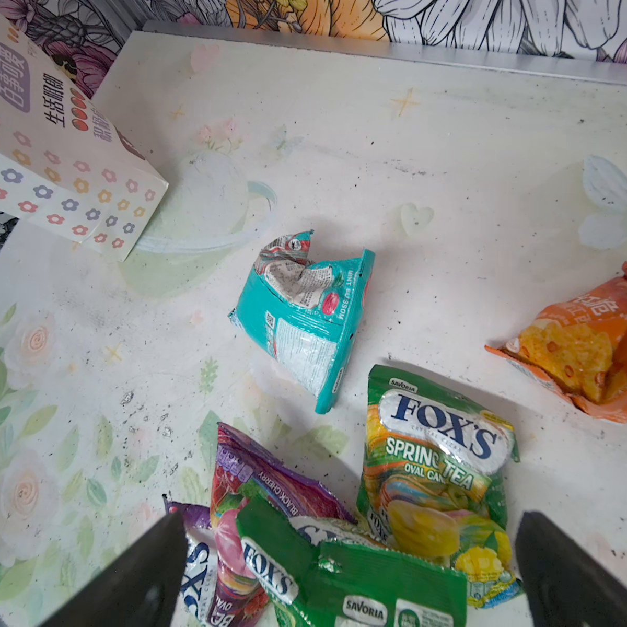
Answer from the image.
[request] Wedging a spacer between the green packet at <338, 582> and the orange packet at <624, 349>, should it be placed just left or right of the orange packet at <624, 349> in the image?
a) left
b) right
[reply] a
[request] Would the teal packet at <297, 312> need a longer hook than the green packet at <338, 582> to pull it in to the camera?
a) yes
b) no
[reply] a
[request] Starting above the orange packet at <624, 349>, does the gripper need to move left in the image to reach the green packet at <338, 582>?
a) yes
b) no
[reply] a
[request] Suppose a lens blur is added that grows stronger with distance from the camera. Which of the green packet at <338, 582> or the teal packet at <297, 312> would be less blurred?
a) the teal packet
b) the green packet
[reply] b
